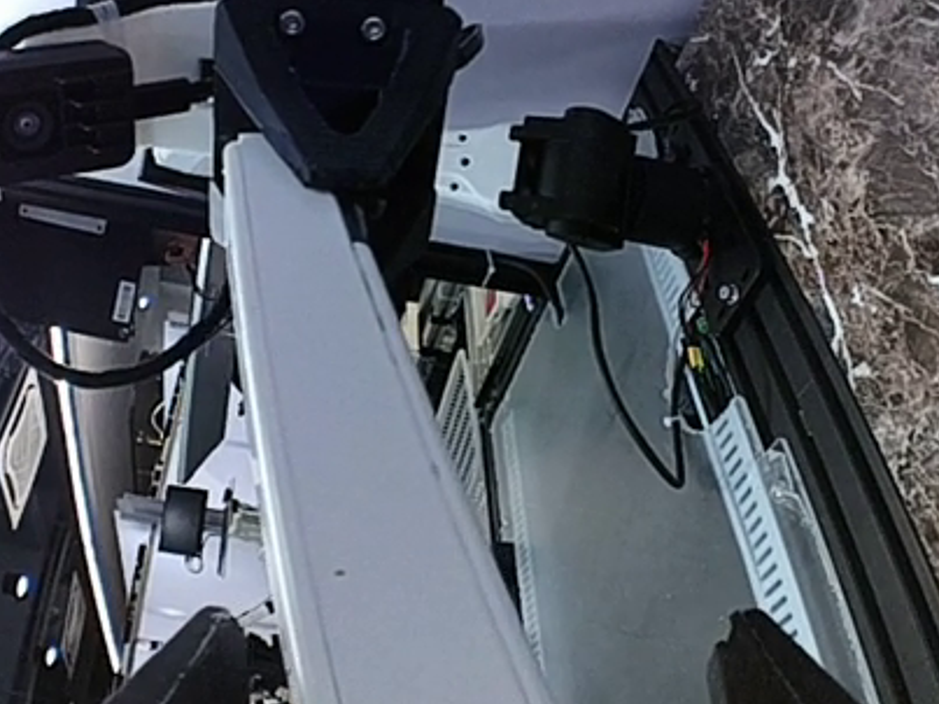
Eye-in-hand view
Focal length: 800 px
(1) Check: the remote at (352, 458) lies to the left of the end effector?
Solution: Yes.
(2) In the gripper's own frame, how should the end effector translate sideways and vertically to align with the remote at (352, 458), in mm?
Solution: The alignment correction needed for the remote at (352, 458) in the end effector's frame is 16 mm to the left and 22 mm up.
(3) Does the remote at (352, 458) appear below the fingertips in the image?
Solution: No.
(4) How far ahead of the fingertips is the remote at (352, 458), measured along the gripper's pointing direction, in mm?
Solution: In the pointing direction, the distance still to close between the jaws and the remote at (352, 458) is 14 mm.
